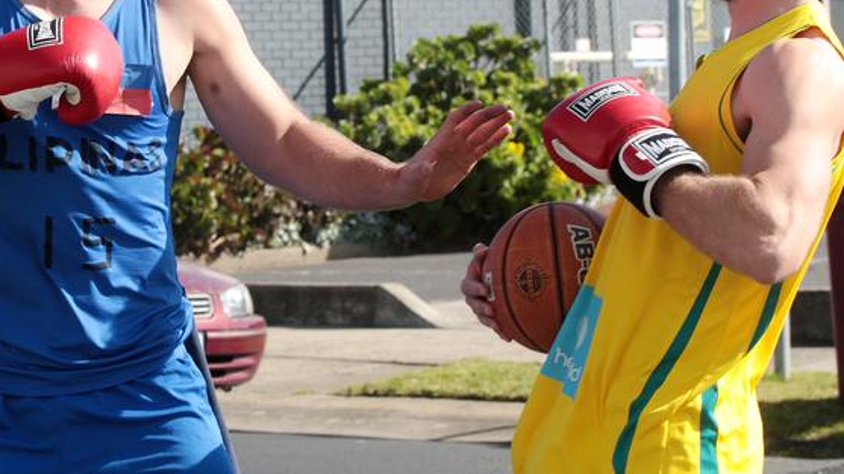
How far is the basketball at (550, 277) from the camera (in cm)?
430.9
